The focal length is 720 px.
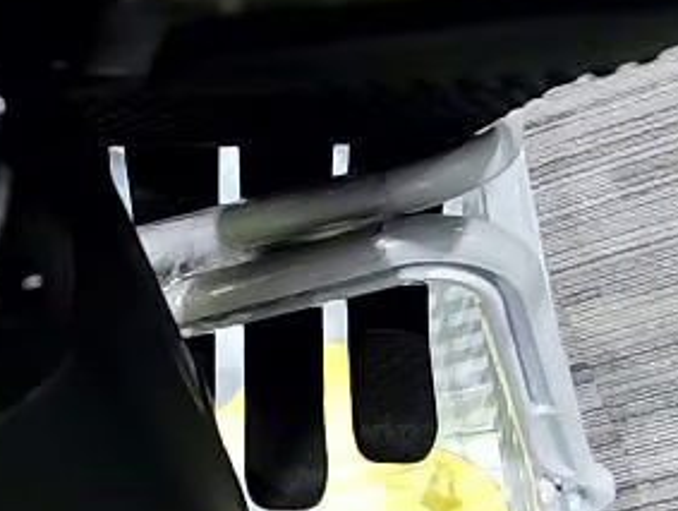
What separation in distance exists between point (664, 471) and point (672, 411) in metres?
0.05

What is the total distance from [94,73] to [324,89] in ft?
0.06

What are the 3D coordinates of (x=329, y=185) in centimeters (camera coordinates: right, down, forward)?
(-0.2, -0.9, 9.5)

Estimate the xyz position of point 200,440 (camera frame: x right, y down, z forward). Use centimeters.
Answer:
(-1.5, 1.9, 7.3)

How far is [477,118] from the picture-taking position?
3.15 inches

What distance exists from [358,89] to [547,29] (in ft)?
0.05

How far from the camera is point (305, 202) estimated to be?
0.10 m

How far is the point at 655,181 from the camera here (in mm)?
692

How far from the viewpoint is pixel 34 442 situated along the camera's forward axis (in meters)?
0.06

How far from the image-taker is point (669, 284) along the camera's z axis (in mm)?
650

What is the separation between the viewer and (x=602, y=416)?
1.993 ft

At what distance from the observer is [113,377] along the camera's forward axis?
0.06 metres

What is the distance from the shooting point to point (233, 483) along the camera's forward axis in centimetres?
8.2

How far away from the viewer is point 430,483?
0.38 meters

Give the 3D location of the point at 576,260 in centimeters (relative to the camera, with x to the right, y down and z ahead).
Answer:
(20.0, 0.8, 66.8)
